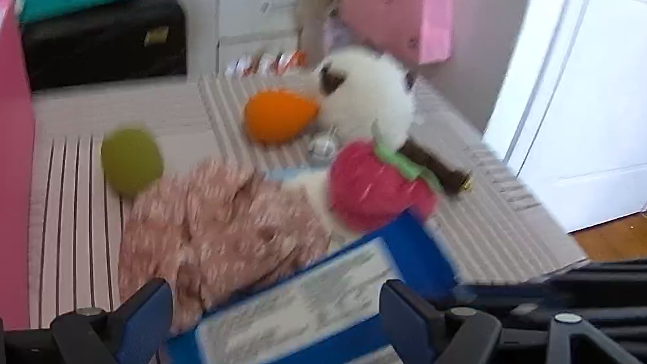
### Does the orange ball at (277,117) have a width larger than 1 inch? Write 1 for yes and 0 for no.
1

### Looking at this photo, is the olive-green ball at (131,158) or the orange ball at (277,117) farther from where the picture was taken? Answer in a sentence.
I'd go with the orange ball.

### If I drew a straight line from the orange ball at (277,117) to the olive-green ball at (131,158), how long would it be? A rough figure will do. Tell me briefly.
roughly 4 inches

